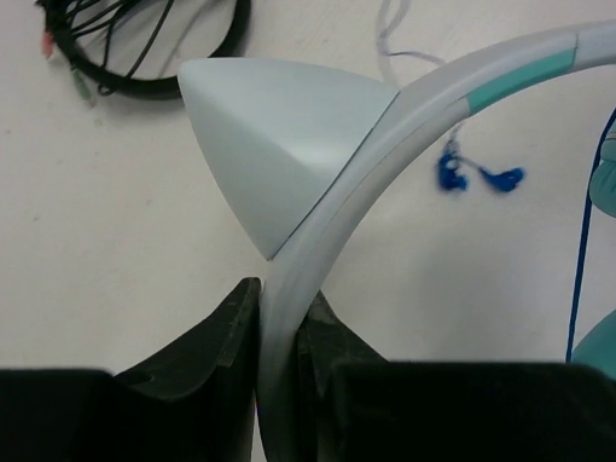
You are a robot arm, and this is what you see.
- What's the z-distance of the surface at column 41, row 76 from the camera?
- Roughly 40.1 cm.
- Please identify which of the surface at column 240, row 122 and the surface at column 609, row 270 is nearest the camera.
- The surface at column 240, row 122 is nearer.
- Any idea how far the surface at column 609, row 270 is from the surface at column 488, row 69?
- Around 33.8 cm, point to point.
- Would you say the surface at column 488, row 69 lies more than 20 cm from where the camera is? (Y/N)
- N
